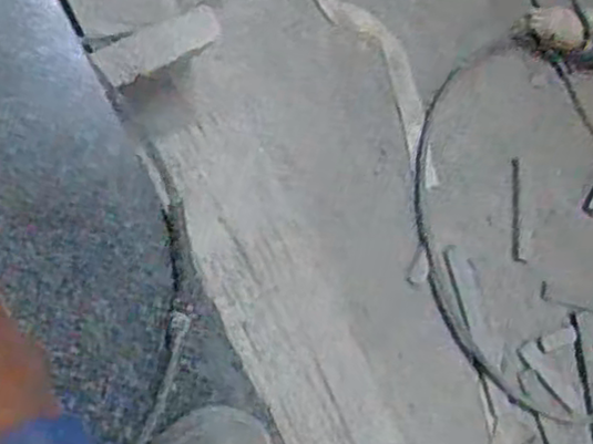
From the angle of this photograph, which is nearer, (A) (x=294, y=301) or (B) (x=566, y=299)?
(A) (x=294, y=301)

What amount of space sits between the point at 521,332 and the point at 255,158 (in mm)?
396

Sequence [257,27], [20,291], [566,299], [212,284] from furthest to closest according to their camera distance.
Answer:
1. [566,299]
2. [257,27]
3. [212,284]
4. [20,291]

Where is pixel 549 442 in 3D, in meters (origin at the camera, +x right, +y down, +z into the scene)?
(0.272, 0.238, 0.869)

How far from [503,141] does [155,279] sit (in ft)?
1.394

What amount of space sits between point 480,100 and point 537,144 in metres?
0.081

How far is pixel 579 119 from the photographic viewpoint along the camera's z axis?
84.3 centimetres

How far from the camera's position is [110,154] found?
0.581 meters

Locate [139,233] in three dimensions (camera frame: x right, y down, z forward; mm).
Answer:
(-120, 8, 587)

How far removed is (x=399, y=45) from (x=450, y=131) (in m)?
0.101

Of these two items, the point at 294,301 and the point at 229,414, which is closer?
the point at 229,414

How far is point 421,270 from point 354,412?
8.19 inches

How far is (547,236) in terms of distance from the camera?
2.810 ft

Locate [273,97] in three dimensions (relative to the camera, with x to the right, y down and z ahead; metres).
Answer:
(-0.023, -0.122, 0.773)

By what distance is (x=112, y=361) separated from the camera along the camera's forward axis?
0.577m

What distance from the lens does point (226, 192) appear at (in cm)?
62.4

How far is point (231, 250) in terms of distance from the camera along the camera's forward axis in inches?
24.77

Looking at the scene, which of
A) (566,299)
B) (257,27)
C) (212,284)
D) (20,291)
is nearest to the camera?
(20,291)

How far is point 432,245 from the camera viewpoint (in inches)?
32.68

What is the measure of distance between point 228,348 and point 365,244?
233 mm

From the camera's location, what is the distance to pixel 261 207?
639 mm

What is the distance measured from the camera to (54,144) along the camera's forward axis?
1.869 ft
